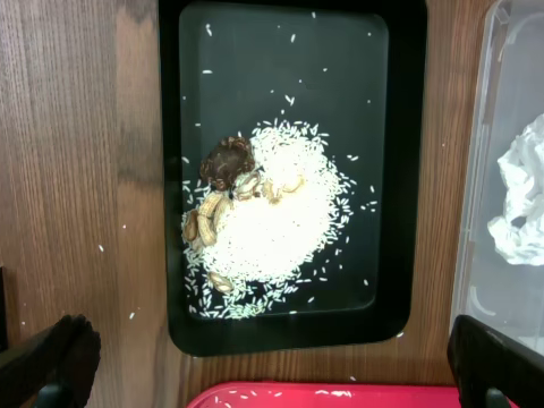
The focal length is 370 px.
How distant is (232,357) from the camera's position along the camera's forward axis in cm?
31.6

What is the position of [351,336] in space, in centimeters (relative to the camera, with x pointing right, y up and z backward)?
(7.1, -11.7, -32.4)

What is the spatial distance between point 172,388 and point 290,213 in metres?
0.18

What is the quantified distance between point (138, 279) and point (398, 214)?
222mm

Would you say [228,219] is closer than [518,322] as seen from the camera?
Yes

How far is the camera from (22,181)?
271 mm

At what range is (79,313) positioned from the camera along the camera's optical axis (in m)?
0.29

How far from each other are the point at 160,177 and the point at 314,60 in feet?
0.50

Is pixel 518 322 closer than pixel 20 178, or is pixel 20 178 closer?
pixel 20 178

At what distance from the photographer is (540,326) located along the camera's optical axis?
357 mm

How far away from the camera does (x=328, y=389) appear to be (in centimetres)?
33.3

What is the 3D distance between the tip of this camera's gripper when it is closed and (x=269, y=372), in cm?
25.6

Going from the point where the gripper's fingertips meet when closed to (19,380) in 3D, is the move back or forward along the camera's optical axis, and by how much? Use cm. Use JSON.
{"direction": "back", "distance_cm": 2.7}

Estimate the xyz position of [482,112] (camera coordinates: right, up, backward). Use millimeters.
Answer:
(184, 80, -319)

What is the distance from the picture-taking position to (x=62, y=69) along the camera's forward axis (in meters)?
0.27

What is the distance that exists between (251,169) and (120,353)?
0.18 metres

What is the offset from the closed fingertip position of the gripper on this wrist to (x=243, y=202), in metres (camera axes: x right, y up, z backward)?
(-0.023, 0.035, -0.198)

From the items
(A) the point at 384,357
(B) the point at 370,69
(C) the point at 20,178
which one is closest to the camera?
(C) the point at 20,178

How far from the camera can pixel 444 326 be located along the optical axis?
0.35m

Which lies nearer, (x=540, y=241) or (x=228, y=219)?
(x=228, y=219)

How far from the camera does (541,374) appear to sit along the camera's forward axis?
6.3 cm

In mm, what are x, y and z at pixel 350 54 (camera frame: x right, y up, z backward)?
(63, 120, -295)

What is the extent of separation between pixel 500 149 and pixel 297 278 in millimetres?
213

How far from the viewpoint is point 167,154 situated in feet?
0.93

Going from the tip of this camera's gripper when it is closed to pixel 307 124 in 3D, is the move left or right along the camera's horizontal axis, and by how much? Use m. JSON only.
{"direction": "right", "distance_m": 0.029}

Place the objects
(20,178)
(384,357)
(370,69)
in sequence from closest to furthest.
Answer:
(20,178) → (370,69) → (384,357)

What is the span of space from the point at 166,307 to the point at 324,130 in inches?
7.63
